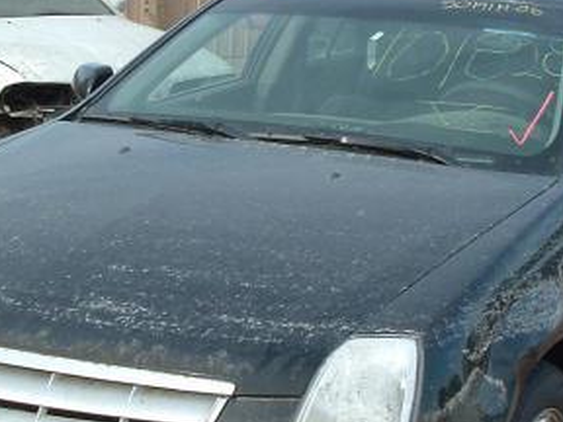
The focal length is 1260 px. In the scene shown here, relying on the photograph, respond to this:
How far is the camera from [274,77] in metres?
4.10

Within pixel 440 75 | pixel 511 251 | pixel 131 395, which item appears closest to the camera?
pixel 131 395

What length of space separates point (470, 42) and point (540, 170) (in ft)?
2.20

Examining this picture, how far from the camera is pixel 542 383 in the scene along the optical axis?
2936 mm

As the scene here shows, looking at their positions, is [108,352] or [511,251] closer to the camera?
[108,352]

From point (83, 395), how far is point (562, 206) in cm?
141

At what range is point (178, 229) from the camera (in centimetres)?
302

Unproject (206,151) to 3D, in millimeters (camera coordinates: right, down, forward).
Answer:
(-218, -172, 3658)

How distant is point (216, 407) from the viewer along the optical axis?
245 cm

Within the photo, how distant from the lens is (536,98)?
3.73 meters

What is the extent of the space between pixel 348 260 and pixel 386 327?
31 cm

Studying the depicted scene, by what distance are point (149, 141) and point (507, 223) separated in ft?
3.92

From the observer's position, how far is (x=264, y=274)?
110 inches

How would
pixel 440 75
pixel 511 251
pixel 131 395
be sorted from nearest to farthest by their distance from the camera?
pixel 131 395
pixel 511 251
pixel 440 75

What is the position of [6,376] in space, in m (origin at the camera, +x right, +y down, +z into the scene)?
(-0.56, 0.34, 2.54)

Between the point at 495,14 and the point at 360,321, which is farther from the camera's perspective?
the point at 495,14

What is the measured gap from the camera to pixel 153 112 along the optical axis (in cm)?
405

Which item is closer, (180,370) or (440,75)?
(180,370)

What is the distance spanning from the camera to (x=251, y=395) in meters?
2.45

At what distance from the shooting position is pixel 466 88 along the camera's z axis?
3833 millimetres

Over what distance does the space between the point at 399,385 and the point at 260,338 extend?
292 mm

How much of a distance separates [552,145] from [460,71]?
18.6 inches

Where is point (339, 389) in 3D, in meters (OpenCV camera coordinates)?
(0.11, 0.35, 2.48)
